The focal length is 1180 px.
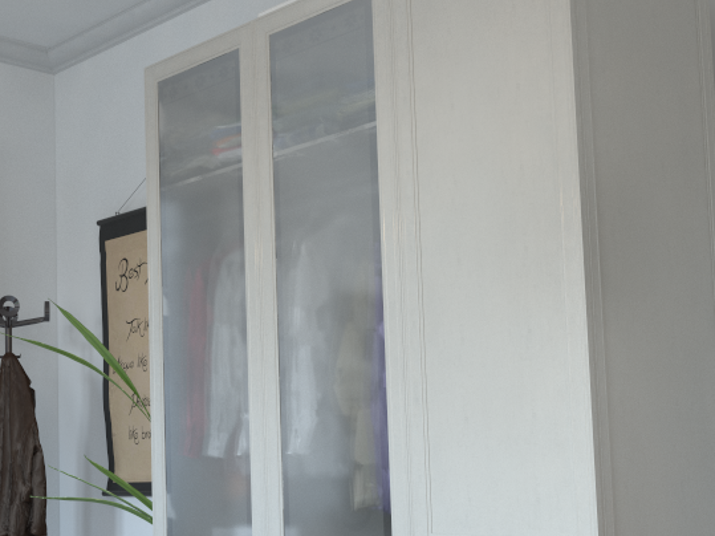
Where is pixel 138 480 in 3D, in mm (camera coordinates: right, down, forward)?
(-853, 830, 4497)

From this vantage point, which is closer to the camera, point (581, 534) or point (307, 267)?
point (581, 534)

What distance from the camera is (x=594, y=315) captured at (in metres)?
2.43

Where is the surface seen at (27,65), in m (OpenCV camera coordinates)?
(-1.44, -0.88, 5.09)

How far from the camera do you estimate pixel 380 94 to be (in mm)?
2843

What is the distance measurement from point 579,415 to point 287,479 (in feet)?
11.2

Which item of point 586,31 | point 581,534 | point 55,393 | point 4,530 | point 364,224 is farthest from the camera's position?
point 364,224

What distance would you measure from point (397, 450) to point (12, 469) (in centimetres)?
211

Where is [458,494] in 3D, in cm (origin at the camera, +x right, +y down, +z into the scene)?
(22, 50, 258)

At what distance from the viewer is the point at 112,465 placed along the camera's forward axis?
4.65 metres

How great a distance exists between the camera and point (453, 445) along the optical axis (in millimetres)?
2600

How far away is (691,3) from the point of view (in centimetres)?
293

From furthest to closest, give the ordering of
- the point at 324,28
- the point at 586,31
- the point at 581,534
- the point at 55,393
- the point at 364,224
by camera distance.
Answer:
the point at 324,28 > the point at 364,224 > the point at 55,393 > the point at 586,31 > the point at 581,534

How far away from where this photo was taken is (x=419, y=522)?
8.64 feet

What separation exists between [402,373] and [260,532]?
2.04 feet

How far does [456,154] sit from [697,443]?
84 cm

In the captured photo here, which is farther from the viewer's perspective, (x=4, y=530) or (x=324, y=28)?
(x=324, y=28)

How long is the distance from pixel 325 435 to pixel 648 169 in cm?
275

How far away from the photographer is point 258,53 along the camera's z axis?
10.4 ft

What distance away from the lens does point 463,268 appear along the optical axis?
103 inches

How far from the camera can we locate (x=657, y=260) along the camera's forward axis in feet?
8.70

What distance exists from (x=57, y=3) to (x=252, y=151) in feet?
6.17
